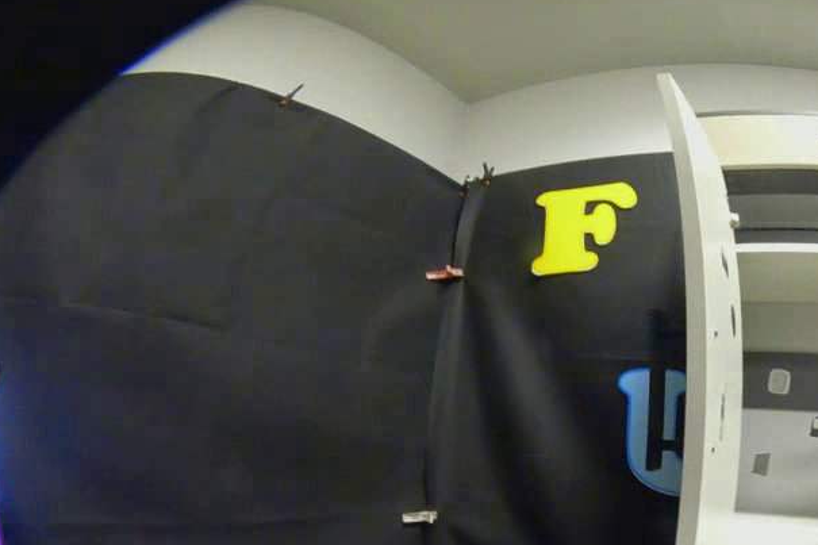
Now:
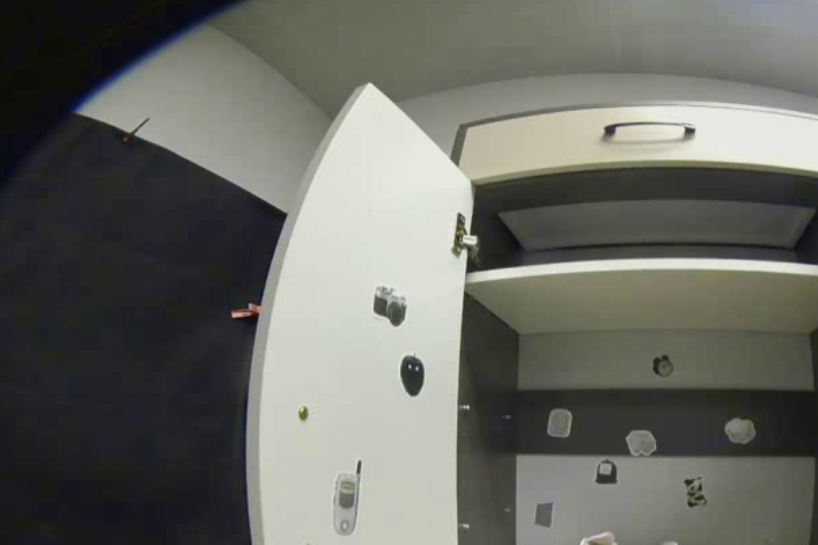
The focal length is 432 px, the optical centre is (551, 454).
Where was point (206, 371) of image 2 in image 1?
[404, 327]
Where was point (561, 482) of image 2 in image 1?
[779, 434]
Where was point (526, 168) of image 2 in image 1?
[757, 162]
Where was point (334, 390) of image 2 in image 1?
[720, 321]
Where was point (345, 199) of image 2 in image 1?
[700, 168]
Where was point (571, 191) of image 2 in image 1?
[796, 181]
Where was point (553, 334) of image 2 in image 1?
[771, 303]
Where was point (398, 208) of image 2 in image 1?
[712, 182]
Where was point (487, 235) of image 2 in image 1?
hidden
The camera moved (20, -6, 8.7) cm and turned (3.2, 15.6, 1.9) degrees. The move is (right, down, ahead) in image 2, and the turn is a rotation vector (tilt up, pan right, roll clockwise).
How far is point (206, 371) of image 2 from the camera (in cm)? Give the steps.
Same point in image 1: (404, 327)
Lens distortion: too large to triangulate
Estimated depth ≈ 76.6 cm
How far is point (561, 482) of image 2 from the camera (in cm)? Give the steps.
Same point in image 1: (779, 434)
Lens distortion: too large to triangulate
Estimated depth ≈ 72.5 cm
